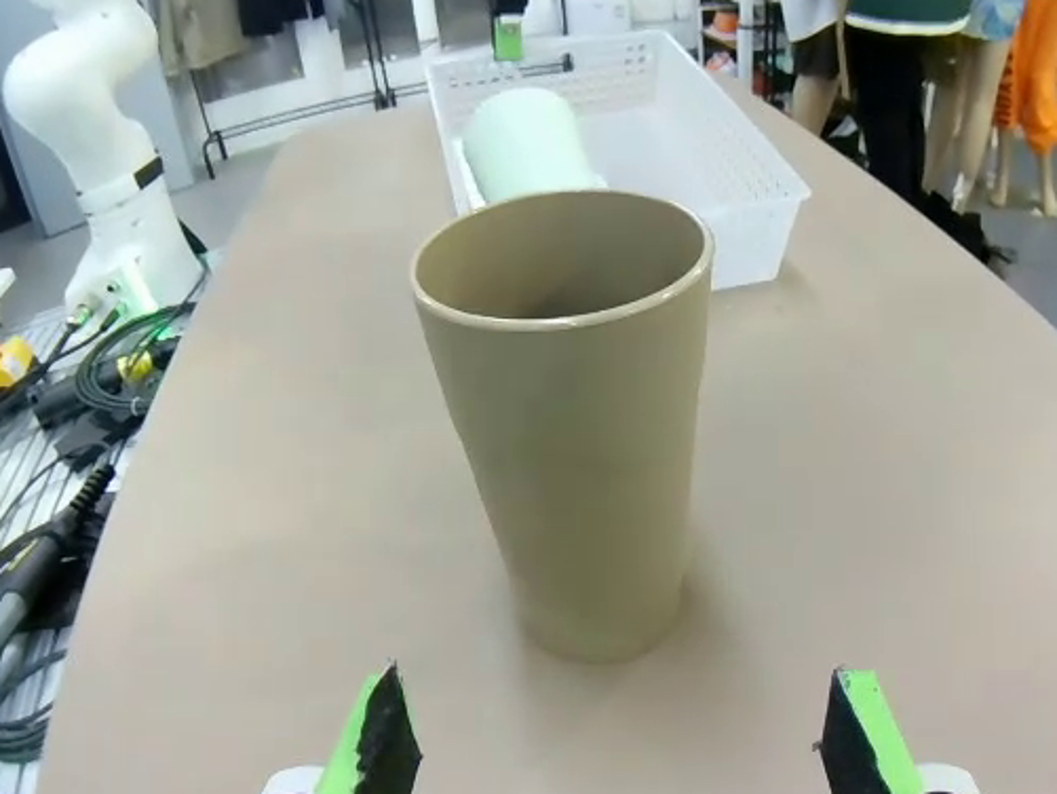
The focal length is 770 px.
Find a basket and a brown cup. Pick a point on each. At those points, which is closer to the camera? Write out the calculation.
Basket: at (663, 131), depth ≈ 63.2 cm
Brown cup: at (617, 275), depth ≈ 24.9 cm
Comparison: 24.9 < 63.2
Answer: brown cup
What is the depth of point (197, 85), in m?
3.246
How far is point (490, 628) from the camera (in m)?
0.305
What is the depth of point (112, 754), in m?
0.258
